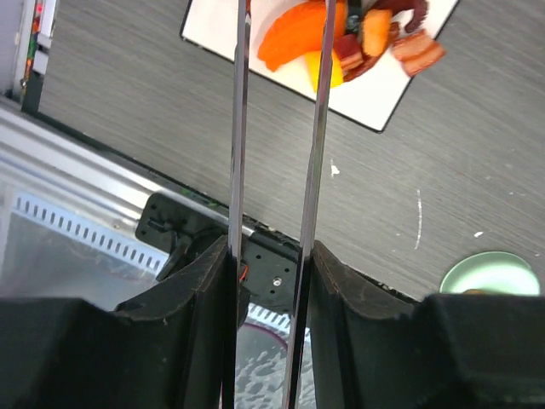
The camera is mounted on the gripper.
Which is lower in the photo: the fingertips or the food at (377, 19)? the fingertips
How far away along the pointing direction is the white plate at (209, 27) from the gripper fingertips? 23.1 centimeters
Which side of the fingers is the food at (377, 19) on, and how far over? right: 8.1 centimeters
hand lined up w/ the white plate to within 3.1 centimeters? no
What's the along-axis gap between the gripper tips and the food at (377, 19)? 18.9 centimeters
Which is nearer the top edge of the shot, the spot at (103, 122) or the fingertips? the spot at (103, 122)
